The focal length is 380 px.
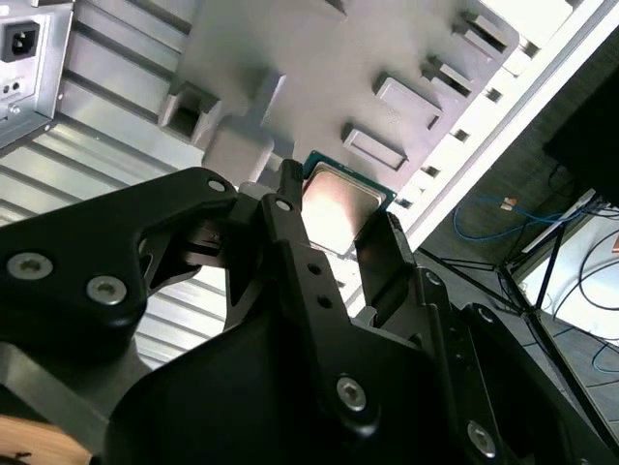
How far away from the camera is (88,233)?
7.3cm

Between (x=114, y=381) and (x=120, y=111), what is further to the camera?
(x=120, y=111)

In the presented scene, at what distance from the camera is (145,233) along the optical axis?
0.081 meters

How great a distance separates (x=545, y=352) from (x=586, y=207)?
0.427 meters

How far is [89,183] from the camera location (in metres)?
0.365

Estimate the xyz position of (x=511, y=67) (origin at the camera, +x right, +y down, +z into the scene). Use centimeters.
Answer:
(16.1, -12.9, 30.1)

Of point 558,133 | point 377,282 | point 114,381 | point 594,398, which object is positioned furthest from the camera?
point 594,398

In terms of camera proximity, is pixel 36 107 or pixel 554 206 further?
pixel 554 206

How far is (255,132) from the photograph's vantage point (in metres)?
0.192

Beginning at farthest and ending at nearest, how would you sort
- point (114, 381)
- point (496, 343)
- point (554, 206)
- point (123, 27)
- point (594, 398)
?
point (594, 398)
point (554, 206)
point (123, 27)
point (496, 343)
point (114, 381)

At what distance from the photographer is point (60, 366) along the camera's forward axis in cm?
6.1

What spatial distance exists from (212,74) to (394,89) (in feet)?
0.471

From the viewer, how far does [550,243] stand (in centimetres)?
128.9

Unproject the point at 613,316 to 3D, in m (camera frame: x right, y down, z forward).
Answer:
(1.171, 0.330, 1.452)

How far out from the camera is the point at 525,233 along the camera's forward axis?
139.6 cm

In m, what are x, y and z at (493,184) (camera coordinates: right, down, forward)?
(0.632, -0.156, 1.299)

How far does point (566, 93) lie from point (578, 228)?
425mm

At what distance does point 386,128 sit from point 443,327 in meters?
0.257

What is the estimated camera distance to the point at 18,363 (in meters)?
0.060

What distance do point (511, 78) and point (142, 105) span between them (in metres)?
0.305

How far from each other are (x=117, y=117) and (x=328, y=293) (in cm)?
31.7

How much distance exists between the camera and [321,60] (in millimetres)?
295

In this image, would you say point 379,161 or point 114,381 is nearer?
point 114,381
